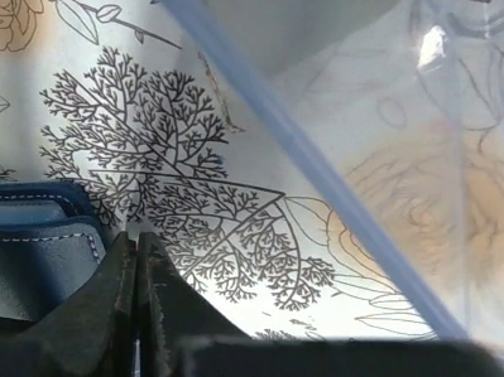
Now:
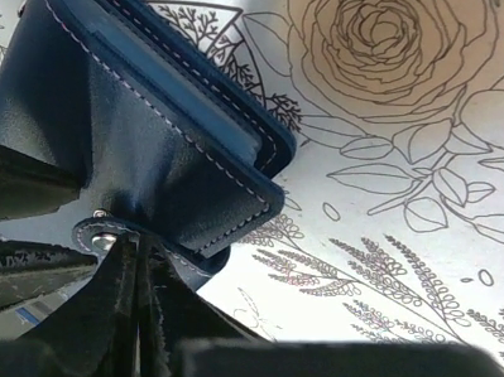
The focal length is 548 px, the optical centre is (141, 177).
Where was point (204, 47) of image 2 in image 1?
[241, 217]
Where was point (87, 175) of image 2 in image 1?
hidden
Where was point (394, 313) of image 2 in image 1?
out of view
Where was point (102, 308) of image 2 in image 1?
on the gripper
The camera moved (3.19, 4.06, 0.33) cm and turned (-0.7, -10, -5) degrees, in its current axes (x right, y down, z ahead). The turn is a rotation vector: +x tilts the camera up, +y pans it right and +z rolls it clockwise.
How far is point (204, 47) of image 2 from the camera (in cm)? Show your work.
In image 1: (241, 217)
Lens distortion: small
With the camera's turn undone = (241, 217) rotated by (0.7, 10, 5) degrees = (340, 225)
Shift in y = 225 - 47 = 178 px
Pixels from centre = 225 - 177 = 48 px
Depth = (focal length * move down - pixels from centre * move ahead) / shift = (548 * 4.06 - 48 * 0.33) / 178 = (2224.88 - 15.84) / 178 = 2209.04 / 178 = 12.4 cm
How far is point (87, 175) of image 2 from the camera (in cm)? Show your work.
In image 1: hidden, so can't triangulate
Depth by eye ≈ 14.3 cm
